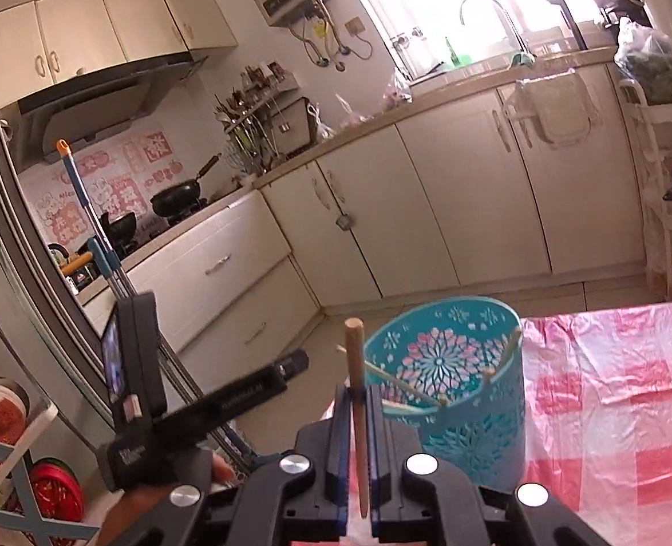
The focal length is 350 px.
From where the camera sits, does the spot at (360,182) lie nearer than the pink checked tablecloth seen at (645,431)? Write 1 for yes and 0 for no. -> 0
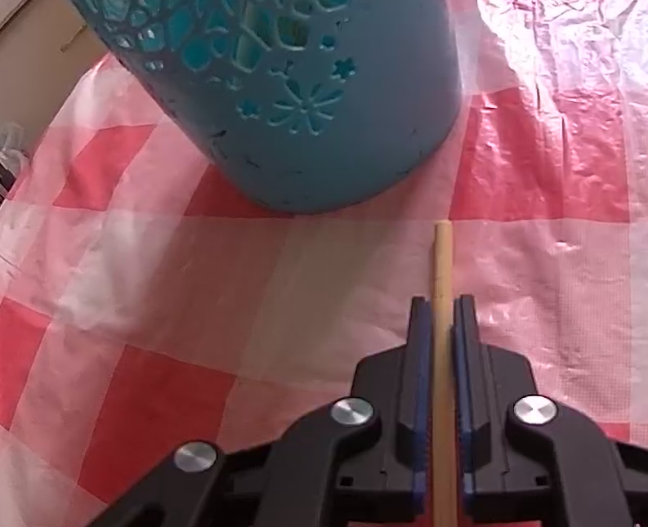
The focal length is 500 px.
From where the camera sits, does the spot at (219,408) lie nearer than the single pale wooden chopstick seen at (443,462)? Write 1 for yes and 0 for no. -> 0
